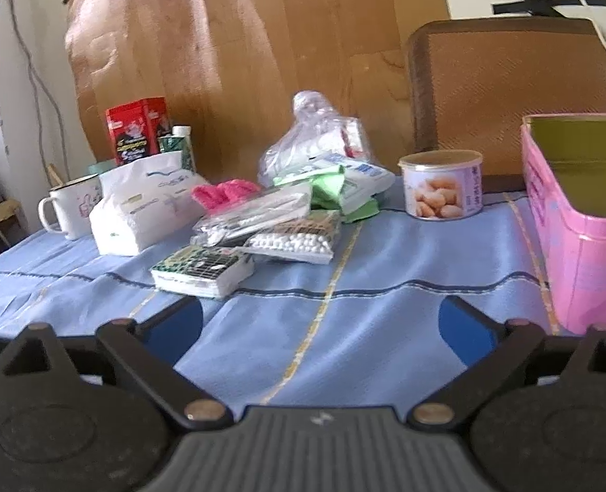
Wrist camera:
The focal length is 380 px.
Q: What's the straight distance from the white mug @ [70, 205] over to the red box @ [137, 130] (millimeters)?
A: 168 millimeters
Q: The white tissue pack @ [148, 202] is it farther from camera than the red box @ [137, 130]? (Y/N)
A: N
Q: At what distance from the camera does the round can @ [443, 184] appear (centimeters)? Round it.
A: 33 centimeters
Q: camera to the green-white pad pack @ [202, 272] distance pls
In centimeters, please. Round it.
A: 29 centimeters
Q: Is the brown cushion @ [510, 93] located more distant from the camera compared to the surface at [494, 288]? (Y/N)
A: Y
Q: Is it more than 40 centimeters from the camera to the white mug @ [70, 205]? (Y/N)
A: Y
